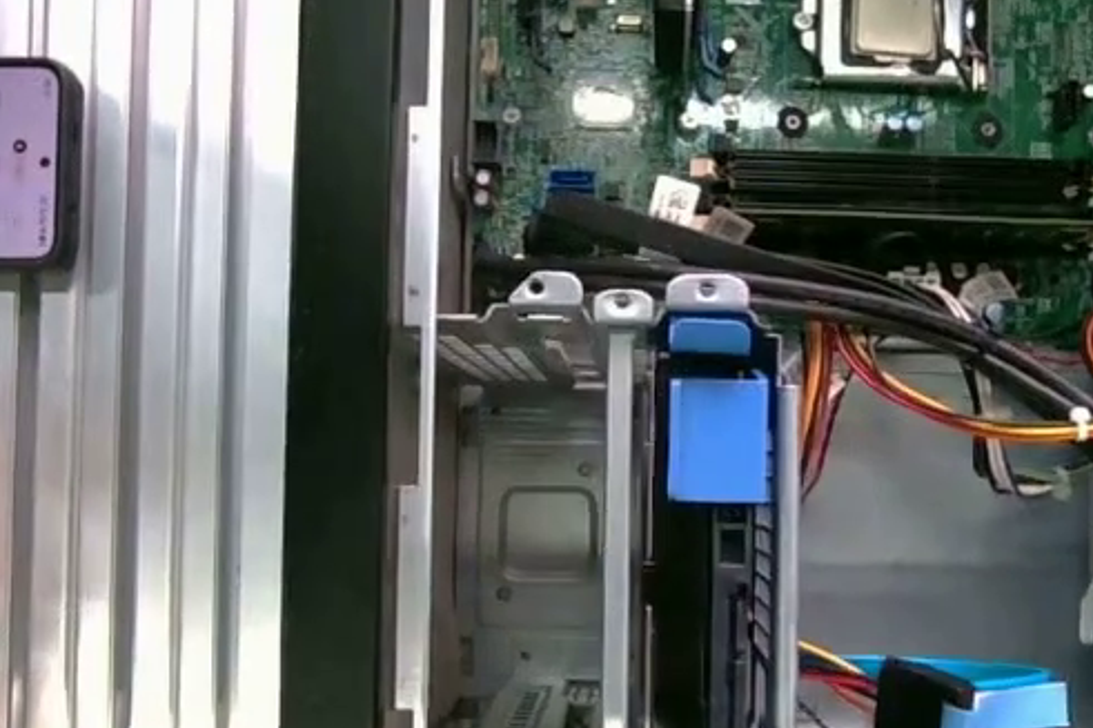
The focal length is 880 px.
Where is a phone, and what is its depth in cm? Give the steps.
Location: (14, 112)
Edge pixels: (13, 58), (13, 270)
Size in pixels = 270 − 58 = 212 px
Actual size ≈ 8.0 cm
Depth = focal length × actual size / size in pixels = 880 × 8.0 / 212 = 33.2 cm
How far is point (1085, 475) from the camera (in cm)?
31.0
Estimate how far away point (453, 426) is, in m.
0.326
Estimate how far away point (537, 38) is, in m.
0.326
